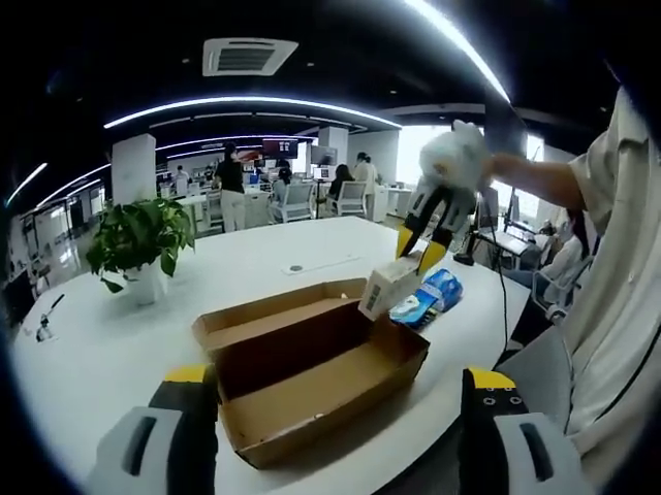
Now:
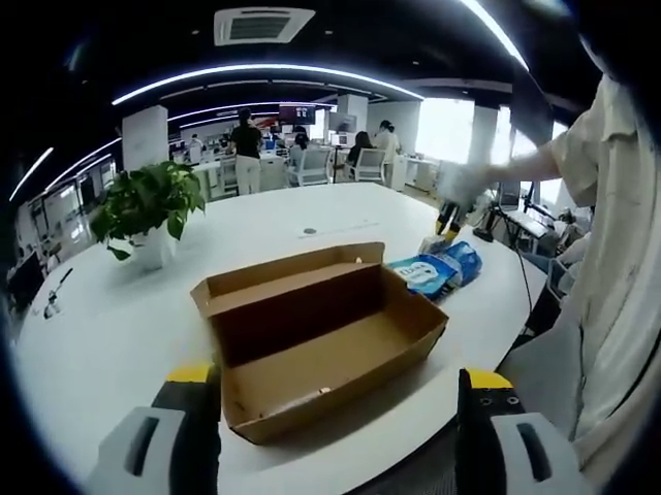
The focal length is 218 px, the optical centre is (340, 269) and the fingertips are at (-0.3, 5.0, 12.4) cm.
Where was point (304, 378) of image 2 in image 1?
[299, 406]
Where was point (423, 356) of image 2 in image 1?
[409, 379]
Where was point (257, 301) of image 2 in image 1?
[251, 338]
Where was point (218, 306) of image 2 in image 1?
[213, 342]
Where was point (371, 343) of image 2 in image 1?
[359, 371]
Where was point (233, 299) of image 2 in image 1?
[228, 335]
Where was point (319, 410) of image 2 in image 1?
[315, 434]
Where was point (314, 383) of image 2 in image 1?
[308, 411]
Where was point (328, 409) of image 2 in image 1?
[324, 432]
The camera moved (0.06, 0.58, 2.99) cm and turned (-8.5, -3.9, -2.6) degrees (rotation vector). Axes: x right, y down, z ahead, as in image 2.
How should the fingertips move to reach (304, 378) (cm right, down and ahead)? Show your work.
Same point in image 1: (299, 406)
Lens distortion: too large to triangulate
Estimated depth ≈ 27.6 cm
Right of the camera ≈ -5.2 cm
Down from the camera ≈ 15.4 cm
Offset = (right, down, depth) - fingertips = (-5.2, 15.4, 27.6) - (-0.3, 5.0, 12.4) = (-4.9, 10.4, 15.2) cm
If I closed now, would that point be between the fingertips? no
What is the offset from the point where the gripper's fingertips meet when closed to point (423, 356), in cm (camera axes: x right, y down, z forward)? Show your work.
Same point in image 1: (409, 379)
Lens distortion: too large to triangulate
Estimated depth ≈ 30.4 cm
Right of the camera ≈ 12.9 cm
Down from the camera ≈ 13.6 cm
Offset = (right, down, depth) - fingertips = (12.9, 13.6, 30.4) - (-0.3, 5.0, 12.4) = (13.2, 8.6, 18.0) cm
If I closed now, would that point be between the fingertips? no
